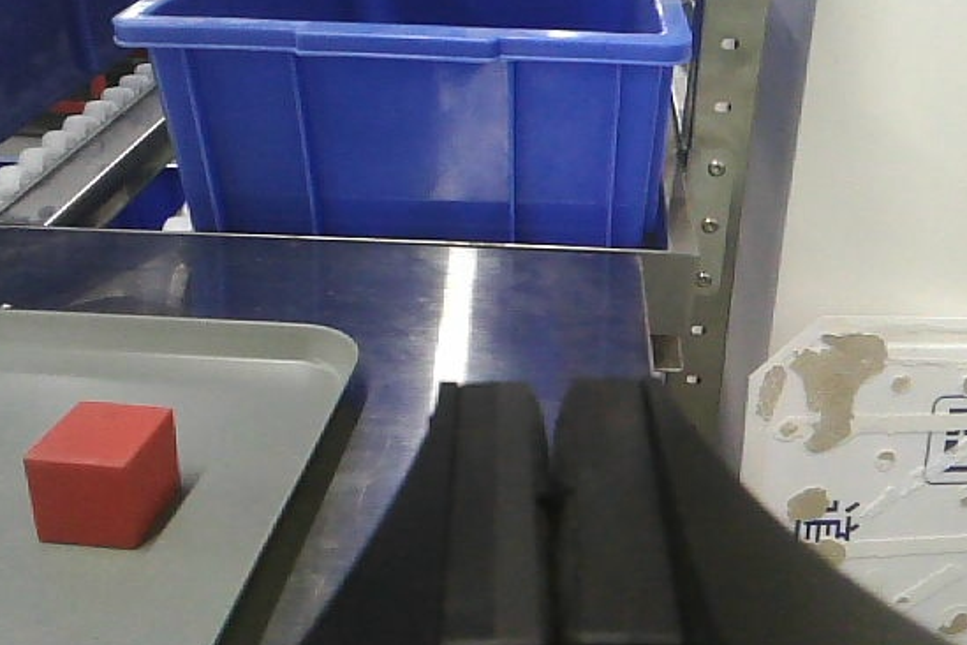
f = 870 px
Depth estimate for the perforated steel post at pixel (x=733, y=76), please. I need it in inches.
approximately 26.5 in
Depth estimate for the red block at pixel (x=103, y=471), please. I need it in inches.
approximately 11.5 in
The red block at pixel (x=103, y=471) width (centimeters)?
approximately 5.2 cm
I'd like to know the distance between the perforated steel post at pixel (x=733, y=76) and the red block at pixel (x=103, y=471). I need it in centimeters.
approximately 51.6 cm
